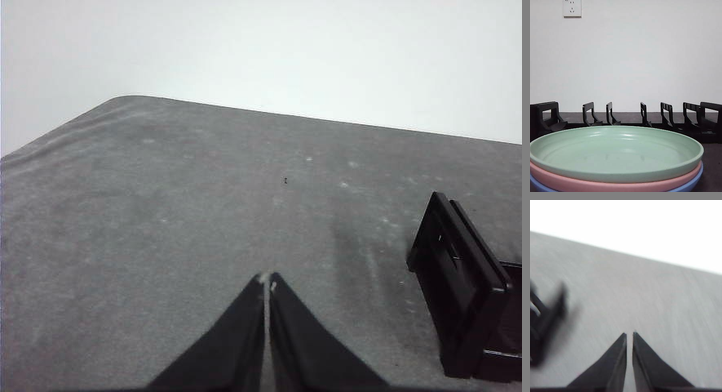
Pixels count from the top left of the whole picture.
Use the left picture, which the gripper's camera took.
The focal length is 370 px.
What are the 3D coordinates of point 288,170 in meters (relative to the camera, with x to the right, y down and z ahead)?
(0.029, -0.034, 0.502)

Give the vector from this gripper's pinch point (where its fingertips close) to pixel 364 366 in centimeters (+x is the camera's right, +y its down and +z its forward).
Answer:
(1.8, 0.4, -5.0)

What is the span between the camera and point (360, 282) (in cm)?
32.3

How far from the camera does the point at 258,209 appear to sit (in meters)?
0.411

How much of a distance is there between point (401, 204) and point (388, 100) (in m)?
0.299

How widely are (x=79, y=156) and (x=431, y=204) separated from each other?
1.381 ft

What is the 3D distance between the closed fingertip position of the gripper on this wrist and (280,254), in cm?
22.3

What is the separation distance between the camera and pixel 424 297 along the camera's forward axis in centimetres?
31.4

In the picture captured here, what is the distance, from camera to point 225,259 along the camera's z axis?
1.089 feet

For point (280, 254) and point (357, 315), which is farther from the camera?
point (280, 254)

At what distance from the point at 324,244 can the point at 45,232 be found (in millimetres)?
262

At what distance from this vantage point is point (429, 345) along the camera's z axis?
27.1cm

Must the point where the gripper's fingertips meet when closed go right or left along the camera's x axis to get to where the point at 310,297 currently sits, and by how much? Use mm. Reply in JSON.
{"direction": "right", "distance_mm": 34}

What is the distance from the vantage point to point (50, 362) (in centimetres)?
23.1

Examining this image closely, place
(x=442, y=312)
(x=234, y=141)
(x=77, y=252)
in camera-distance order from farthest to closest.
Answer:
(x=234, y=141) > (x=77, y=252) > (x=442, y=312)

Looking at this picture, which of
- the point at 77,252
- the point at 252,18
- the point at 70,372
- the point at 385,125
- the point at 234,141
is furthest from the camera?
the point at 385,125

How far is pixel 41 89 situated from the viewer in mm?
739

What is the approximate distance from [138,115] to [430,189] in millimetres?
480

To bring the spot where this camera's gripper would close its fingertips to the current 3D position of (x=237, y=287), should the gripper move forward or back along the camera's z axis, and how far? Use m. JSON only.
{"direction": "forward", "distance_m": 0.181}

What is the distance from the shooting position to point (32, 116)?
769mm

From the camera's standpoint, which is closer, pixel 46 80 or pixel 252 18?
pixel 252 18

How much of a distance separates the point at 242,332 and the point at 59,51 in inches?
30.94

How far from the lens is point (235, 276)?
0.314 metres

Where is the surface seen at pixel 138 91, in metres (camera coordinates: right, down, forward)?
(-0.251, -0.205, 0.724)

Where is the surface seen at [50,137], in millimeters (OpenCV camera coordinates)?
(-307, -84, 528)

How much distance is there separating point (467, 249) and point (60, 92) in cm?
77.2

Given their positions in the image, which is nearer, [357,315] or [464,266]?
[464,266]
